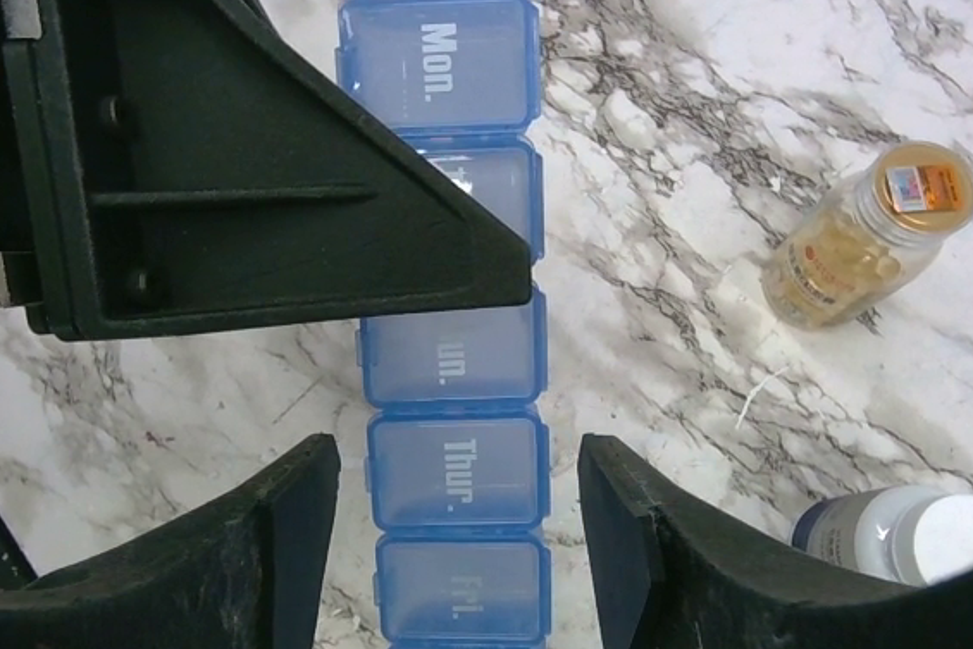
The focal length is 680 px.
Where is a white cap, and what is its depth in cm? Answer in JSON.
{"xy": [951, 534], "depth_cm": 21.9}
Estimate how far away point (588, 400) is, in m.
0.32
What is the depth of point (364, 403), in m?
0.32
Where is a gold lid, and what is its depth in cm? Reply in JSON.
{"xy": [927, 190], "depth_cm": 24.4}
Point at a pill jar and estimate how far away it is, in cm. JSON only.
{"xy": [882, 224], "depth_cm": 24.8}
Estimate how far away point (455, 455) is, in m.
0.15
